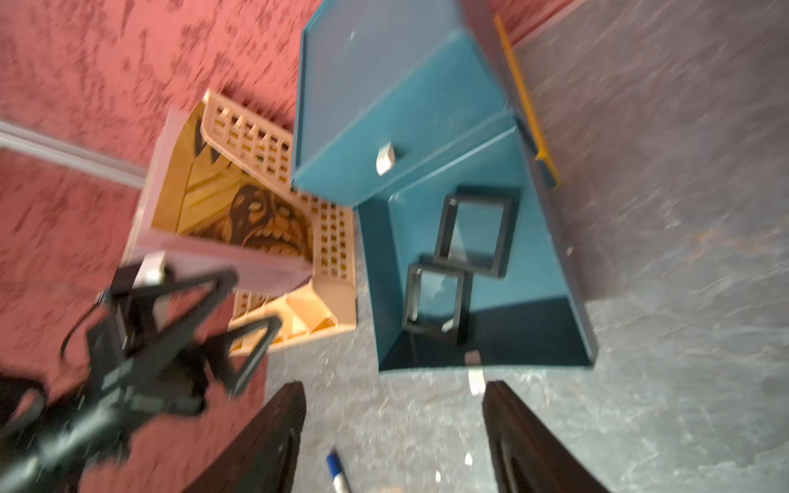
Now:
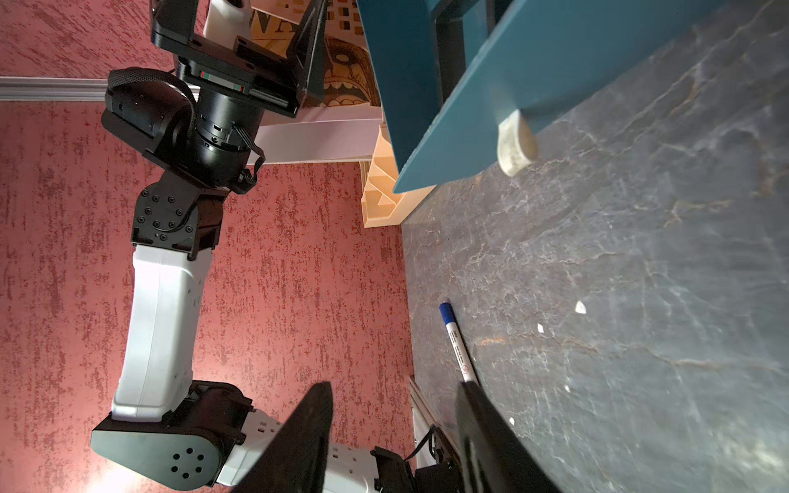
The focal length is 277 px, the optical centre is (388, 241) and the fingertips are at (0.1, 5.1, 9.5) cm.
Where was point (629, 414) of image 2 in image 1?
out of view
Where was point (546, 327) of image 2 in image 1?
[443, 475]
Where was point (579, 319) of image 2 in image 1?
[467, 468]
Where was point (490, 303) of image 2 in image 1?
[389, 454]
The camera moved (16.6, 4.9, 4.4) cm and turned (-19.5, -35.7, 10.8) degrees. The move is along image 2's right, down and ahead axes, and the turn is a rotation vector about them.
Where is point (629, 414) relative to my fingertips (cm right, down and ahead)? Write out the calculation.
Match in image 1: out of view, so can't triangulate
Depth by eye ~ 16.7 cm
Right of the camera ~ 14.6 cm
Down from the camera ~ 9.8 cm
Offset = (right, down, depth) - fingertips = (14.6, 9.8, 16.7) - (0.1, 5.1, 9.5) = (14.5, 4.7, 7.2) cm
Between the fingers? no
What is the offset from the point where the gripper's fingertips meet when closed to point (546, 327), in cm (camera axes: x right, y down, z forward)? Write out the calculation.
Match in image 1: (443, 475)
Lens distortion: small
Corrected for the turn = (443, 475) rotated by (19.5, 35.7, -10.8) degrees = (688, 372)
Disparity in x = 688 - 546 = 142 px
Pixels from centre = 688 - 388 = 300 px
Depth = (focal length * move right - pixels from centre * move ahead) / disparity = (277 * 16.6 - 300 * 4.4) / 142 = (4598.2 - 1320) / 142 = 3278.2 / 142 = 23.1 cm
Right of the camera ~ 13.3 cm
Down from the camera ~ 6.7 cm
Offset = (right, down, depth) - fingertips = (13.3, 6.7, 23.1) - (0.1, 5.1, 9.5) = (13.2, 1.6, 13.6) cm
Between the fingers? no
